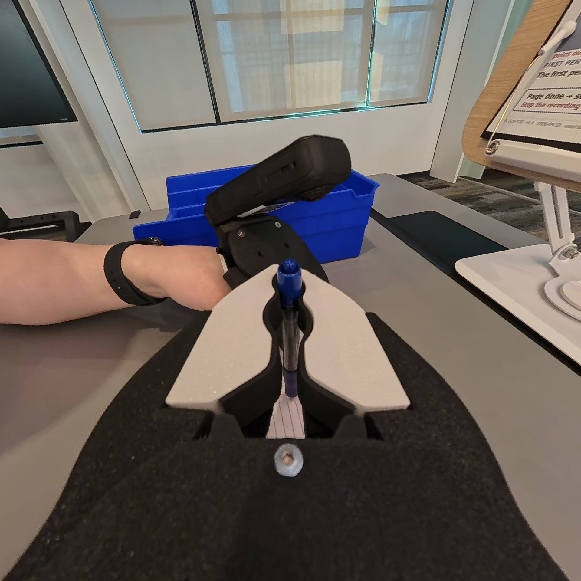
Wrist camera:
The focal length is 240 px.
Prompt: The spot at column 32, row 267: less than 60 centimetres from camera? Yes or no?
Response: yes

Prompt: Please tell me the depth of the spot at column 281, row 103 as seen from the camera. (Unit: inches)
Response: roughly 94 inches

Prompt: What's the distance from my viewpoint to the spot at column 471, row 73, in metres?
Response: roughly 2.36 metres

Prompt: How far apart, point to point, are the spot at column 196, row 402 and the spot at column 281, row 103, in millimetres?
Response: roughly 2967 millimetres

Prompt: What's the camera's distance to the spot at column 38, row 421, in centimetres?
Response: roughly 20 centimetres

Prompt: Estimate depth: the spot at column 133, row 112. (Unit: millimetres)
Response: roughly 2154 millimetres

